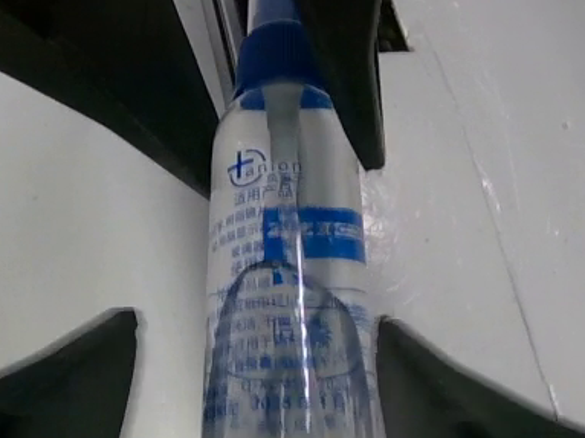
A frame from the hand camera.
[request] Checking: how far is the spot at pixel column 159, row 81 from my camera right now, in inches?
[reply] 4.6 inches
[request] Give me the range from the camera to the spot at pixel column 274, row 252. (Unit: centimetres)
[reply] 10.8 centimetres
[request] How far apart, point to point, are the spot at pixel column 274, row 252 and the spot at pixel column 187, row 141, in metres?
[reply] 0.032 metres
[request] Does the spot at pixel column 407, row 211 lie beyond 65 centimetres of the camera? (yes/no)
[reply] no
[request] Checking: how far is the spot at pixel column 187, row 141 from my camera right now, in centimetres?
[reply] 12.3 centimetres
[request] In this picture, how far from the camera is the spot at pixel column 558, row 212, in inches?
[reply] 16.5 inches
